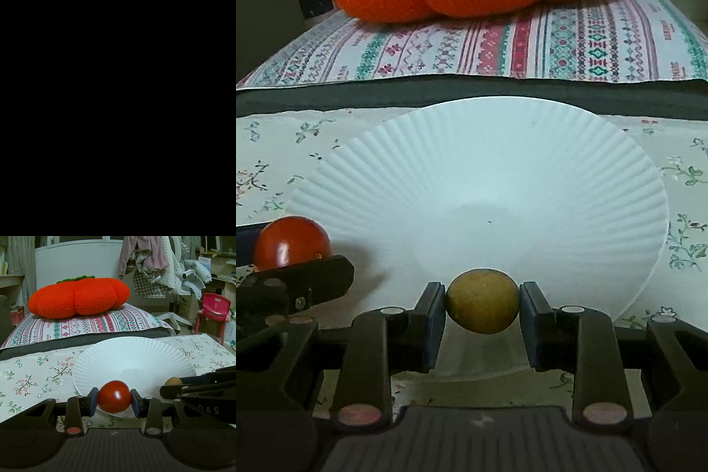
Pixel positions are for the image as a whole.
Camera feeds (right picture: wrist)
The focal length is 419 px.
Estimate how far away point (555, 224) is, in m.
0.235
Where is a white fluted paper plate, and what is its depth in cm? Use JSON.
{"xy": [485, 174], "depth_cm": 27.5}
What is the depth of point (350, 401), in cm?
5.9
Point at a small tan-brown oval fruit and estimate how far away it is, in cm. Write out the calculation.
Pixel: (482, 301)
Endpoints: (481, 334), (483, 269)
Size in the image = √((483 - 481)² + (334 - 269)²) = 65 px
True size ≈ 2.2 cm
Distance from the camera = focal length · true size / size in the image = 419 · 2.2 / 65 = 14.2 cm
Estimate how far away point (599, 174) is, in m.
0.236
